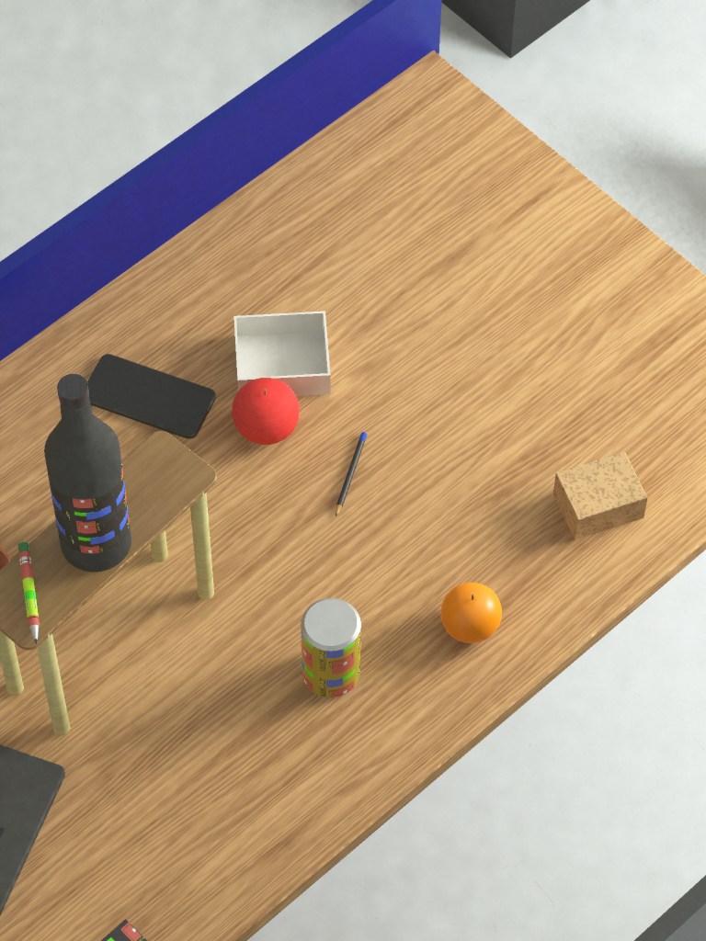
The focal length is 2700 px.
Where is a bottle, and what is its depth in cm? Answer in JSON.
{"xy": [86, 482], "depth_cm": 270.8}
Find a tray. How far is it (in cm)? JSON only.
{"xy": [284, 350], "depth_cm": 329.4}
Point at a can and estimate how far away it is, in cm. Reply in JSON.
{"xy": [331, 647], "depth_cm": 294.9}
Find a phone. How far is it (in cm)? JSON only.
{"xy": [150, 396], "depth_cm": 325.2}
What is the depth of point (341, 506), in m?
3.177
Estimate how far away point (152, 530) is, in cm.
289.0
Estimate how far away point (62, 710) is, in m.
2.978
